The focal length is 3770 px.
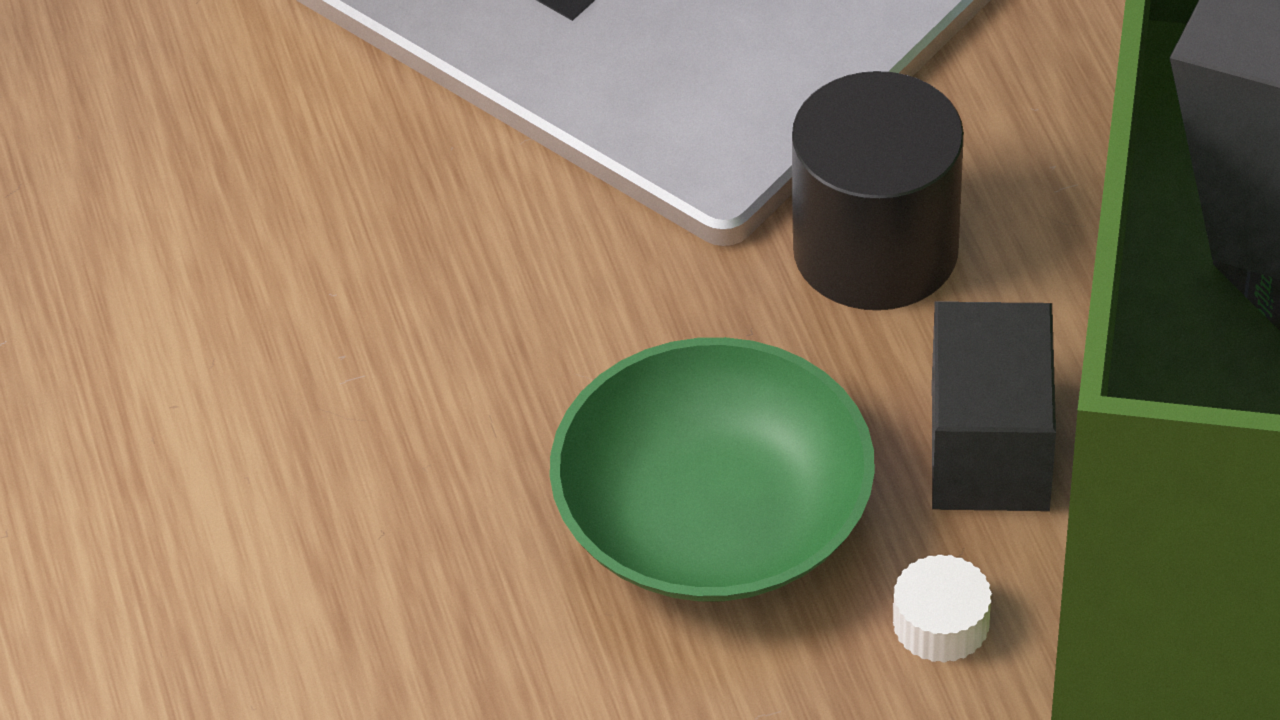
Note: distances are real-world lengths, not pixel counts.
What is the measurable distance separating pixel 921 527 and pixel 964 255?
10.6cm

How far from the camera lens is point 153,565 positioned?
110.5 cm

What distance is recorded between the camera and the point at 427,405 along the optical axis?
1139mm

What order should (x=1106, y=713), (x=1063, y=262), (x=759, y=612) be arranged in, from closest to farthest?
(x=1106, y=713), (x=759, y=612), (x=1063, y=262)

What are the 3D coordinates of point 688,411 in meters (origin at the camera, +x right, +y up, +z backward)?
(0.014, -0.015, -1.123)

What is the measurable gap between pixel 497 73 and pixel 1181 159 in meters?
0.219

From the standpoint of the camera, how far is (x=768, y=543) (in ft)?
3.599

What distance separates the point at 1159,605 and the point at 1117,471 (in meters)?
0.056

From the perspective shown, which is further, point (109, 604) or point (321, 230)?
point (321, 230)

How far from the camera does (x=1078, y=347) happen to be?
3.752ft

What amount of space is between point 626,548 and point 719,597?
43mm

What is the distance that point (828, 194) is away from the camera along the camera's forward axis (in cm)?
112.1

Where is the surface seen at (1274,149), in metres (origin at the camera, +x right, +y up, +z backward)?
(0.164, 0.054, -0.976)

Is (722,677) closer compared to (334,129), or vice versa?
(722,677)

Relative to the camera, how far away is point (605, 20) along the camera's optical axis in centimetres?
122.1

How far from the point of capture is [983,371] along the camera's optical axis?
1089 millimetres

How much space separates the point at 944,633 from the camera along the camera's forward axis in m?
1.063
